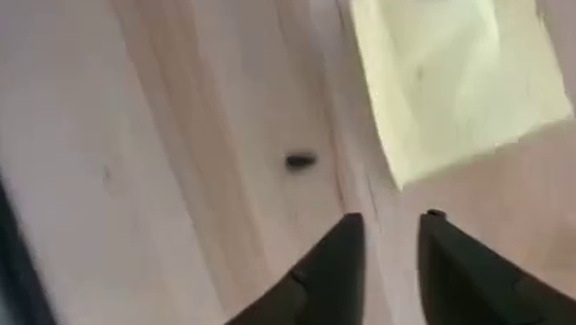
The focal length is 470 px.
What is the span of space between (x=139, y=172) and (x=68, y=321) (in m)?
0.076

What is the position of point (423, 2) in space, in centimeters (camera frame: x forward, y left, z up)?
(17.4, -5.2, 6.1)

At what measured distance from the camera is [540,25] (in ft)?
0.557

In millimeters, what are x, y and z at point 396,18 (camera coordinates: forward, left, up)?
(176, -42, 56)

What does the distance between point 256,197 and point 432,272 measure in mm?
116

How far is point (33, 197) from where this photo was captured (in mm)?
213

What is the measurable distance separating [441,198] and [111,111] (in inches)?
5.44

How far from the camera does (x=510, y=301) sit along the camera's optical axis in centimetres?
6.3

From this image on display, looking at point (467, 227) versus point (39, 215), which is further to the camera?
point (39, 215)

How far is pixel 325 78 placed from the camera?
185 mm

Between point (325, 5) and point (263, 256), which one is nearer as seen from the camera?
point (325, 5)

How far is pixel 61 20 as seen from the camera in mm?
198

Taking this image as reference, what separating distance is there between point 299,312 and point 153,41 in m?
0.156

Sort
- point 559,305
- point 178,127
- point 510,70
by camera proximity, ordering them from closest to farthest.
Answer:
point 559,305 → point 510,70 → point 178,127

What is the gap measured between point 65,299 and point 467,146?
0.184 m

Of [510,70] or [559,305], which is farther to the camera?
[510,70]

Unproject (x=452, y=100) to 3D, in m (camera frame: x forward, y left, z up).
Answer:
(0.178, -0.065, 0.025)

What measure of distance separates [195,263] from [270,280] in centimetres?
3.3

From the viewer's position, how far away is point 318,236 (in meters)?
0.194

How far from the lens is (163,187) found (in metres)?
0.204

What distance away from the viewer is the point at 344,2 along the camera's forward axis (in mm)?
179

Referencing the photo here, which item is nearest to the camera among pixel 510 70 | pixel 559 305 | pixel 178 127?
pixel 559 305

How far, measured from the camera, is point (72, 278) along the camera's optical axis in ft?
0.712
